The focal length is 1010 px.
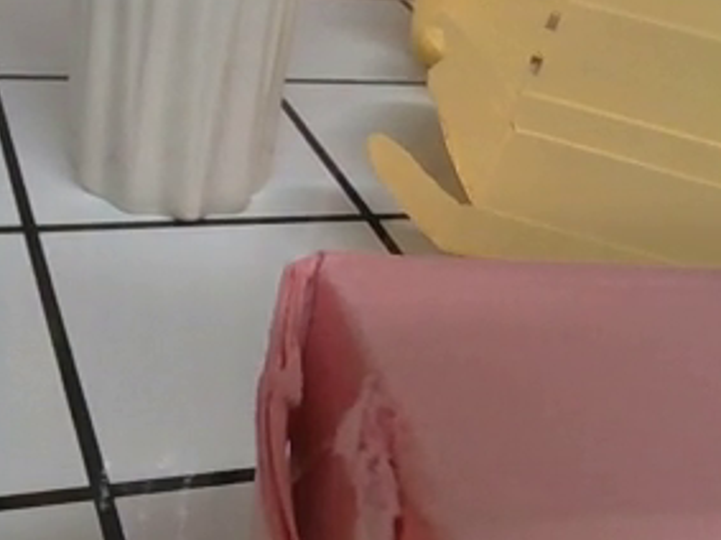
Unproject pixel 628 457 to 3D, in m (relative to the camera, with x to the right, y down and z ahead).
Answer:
(0.016, 0.011, 0.061)

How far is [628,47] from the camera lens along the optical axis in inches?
18.33

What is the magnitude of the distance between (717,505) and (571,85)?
0.385 m

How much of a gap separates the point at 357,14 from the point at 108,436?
0.306 meters

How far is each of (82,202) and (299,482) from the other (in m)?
0.225

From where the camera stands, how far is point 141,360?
0.225m

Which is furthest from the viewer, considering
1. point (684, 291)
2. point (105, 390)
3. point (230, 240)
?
point (230, 240)

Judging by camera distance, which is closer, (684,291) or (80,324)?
(684,291)

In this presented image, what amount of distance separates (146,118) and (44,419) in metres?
0.094

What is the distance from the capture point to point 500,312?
0.251ft

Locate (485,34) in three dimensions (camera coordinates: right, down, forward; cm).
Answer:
(5.1, -9.7, 44.1)

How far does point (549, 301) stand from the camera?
0.079 metres

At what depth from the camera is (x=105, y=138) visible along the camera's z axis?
0.898 ft

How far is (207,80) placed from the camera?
0.261m

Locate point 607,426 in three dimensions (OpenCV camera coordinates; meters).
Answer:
(0.015, 0.010, 0.064)

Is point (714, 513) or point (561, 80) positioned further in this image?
point (561, 80)

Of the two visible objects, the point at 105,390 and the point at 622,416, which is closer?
the point at 622,416

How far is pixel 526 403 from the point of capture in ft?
0.214

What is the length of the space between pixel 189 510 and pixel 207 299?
0.243 feet

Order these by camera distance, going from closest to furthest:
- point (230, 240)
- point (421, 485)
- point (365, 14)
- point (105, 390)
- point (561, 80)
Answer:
point (421, 485) < point (105, 390) < point (230, 240) < point (561, 80) < point (365, 14)

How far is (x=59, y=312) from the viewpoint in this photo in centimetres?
23.5

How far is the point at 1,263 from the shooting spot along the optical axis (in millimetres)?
247

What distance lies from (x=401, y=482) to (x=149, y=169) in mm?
227
